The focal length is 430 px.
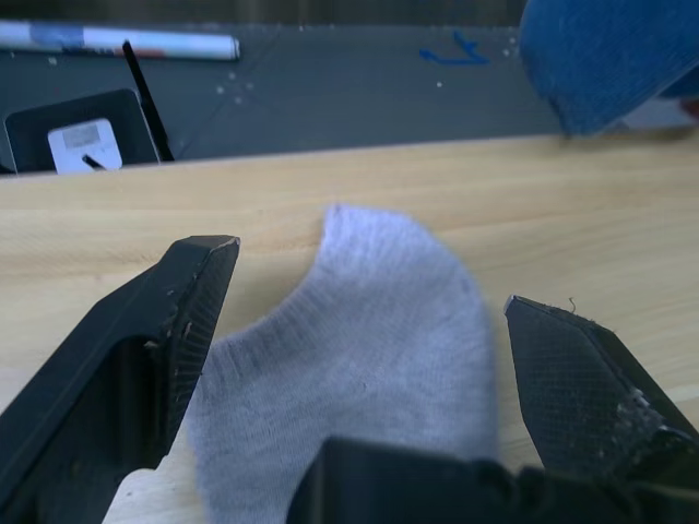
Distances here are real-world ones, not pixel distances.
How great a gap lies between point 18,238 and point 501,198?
167mm

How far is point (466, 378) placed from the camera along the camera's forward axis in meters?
0.12

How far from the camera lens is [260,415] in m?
0.11

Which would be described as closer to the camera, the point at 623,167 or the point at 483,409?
the point at 483,409

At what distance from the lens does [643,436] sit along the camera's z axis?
6.3cm

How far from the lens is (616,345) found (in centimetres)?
7.8

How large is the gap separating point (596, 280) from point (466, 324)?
0.06 metres

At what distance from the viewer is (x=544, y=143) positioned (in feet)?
0.54

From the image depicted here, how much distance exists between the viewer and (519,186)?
158mm

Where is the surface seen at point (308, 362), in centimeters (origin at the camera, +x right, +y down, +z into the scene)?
(-1.1, 2.7, 11.8)

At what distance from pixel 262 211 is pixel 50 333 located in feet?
0.24

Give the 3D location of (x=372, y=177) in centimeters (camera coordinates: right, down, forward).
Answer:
(0.9, -3.0, 15.4)

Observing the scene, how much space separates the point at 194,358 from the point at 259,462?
4.8 cm

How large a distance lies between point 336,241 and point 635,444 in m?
0.09

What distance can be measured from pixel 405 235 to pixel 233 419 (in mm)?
74

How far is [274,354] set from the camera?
11.8 cm

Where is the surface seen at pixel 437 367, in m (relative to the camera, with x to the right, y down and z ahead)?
(0.025, 0.029, 0.120)

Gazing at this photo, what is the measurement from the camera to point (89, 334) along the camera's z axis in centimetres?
6.2

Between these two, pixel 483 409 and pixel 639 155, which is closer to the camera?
pixel 483 409

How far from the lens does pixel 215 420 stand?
11.3 cm
